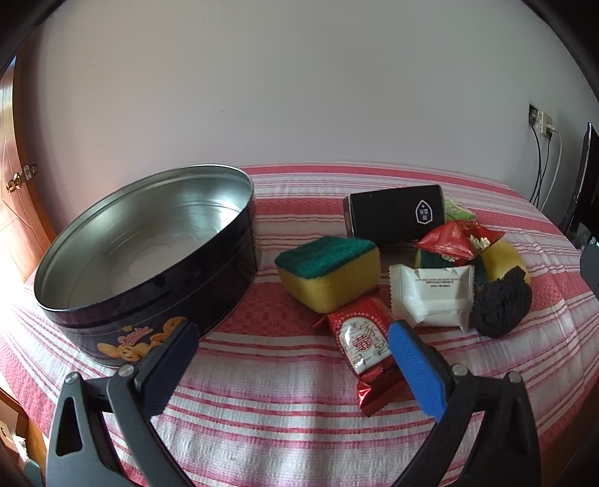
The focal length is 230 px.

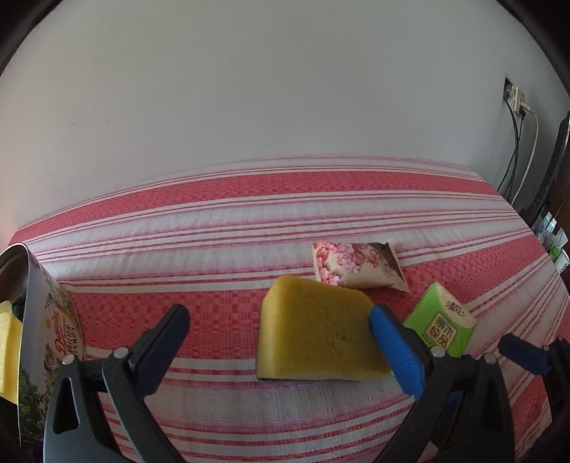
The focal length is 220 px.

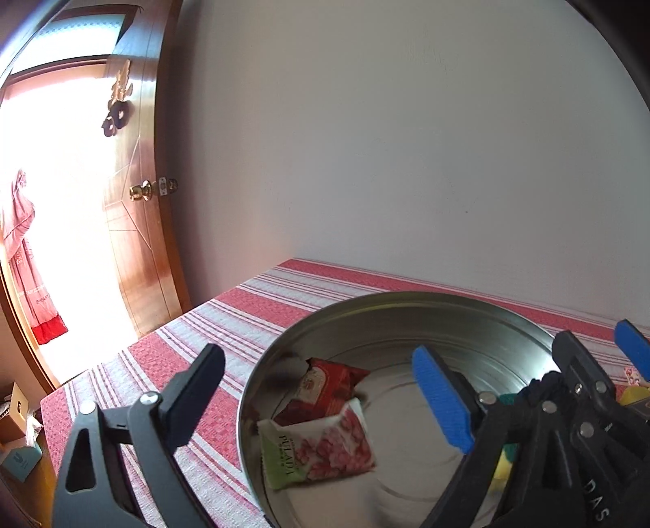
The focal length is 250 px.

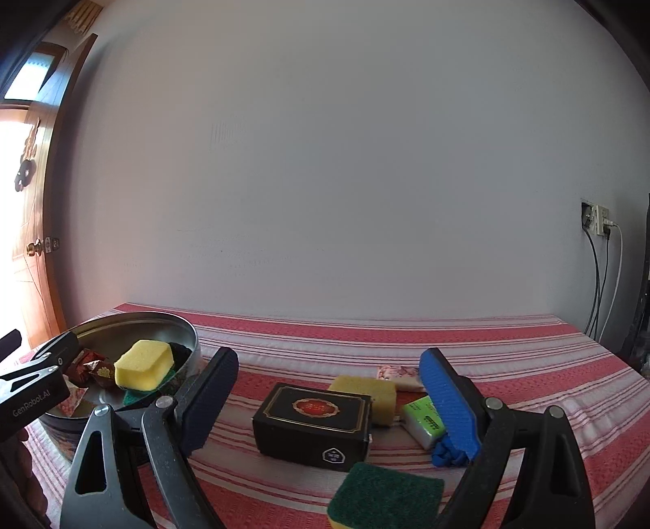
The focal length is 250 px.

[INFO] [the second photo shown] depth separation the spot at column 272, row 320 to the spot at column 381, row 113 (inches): 6.8
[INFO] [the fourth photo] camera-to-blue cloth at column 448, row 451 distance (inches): 5.6
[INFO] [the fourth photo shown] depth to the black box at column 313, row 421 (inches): 6.3
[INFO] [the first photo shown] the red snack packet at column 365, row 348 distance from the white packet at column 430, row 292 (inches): 2.6
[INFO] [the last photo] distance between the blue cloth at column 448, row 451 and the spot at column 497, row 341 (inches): 11.4
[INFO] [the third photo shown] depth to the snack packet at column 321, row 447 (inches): 5.3
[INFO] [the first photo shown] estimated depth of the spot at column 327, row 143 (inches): 17.5
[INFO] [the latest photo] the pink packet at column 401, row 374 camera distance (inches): 10.2
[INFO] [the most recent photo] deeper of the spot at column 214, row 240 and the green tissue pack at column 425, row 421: spot at column 214, row 240
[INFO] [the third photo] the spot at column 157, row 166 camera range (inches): 20.5
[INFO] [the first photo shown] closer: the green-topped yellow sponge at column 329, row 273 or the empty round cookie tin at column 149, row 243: green-topped yellow sponge
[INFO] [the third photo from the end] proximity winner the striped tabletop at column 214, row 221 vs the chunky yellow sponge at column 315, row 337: chunky yellow sponge
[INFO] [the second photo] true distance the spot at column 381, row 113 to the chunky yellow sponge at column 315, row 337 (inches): 12.9
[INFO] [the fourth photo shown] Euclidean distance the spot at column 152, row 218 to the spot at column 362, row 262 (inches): 19.1
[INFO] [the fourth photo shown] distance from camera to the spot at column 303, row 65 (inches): 14.4
